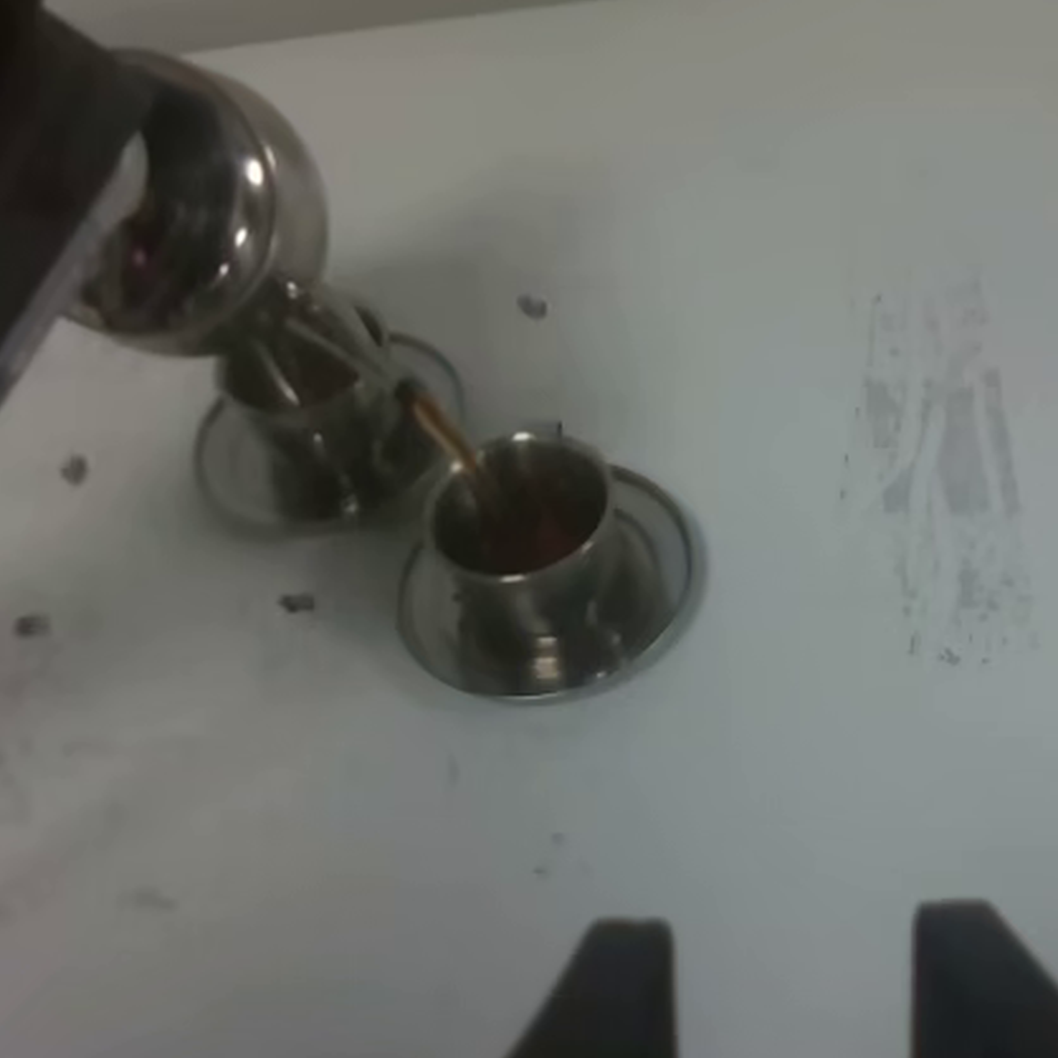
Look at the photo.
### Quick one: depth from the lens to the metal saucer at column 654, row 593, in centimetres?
~46.8 cm.

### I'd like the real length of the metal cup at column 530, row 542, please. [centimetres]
~8.0 cm.

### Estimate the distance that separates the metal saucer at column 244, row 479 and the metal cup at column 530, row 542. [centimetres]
~12.8 cm.

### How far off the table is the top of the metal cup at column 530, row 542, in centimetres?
~4.8 cm.

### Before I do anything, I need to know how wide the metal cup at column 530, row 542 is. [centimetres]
~5.6 cm.

